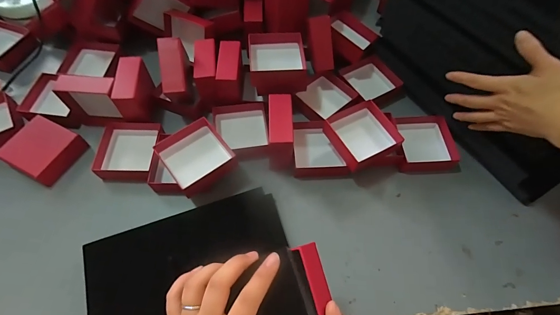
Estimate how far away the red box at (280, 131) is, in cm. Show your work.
Endpoints: (280, 94), (280, 169)
True size ≈ 11.8 cm
Size in pixels = 169 − 94 = 75 px
Focal length ≈ 300 px
Depth = focal length × true size / size in pixels = 300 × 11.8 / 75 = 47.2 cm
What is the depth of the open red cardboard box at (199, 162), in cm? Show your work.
Endpoints: (170, 134), (210, 186)
True size ≈ 9.8 cm
Size in pixels = √((210 − 170)² + (186 − 134)²) = 66 px
Depth = focal length × true size / size in pixels = 300 × 9.8 / 66 = 44.5 cm
